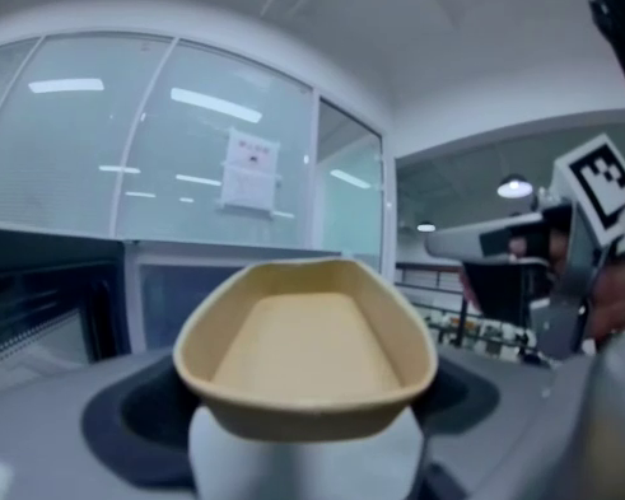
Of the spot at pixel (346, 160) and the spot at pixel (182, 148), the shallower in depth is the spot at pixel (182, 148).
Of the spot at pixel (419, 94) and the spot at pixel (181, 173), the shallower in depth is the spot at pixel (181, 173).
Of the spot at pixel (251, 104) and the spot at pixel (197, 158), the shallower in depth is the spot at pixel (197, 158).
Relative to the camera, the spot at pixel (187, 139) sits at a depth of 81.9cm.
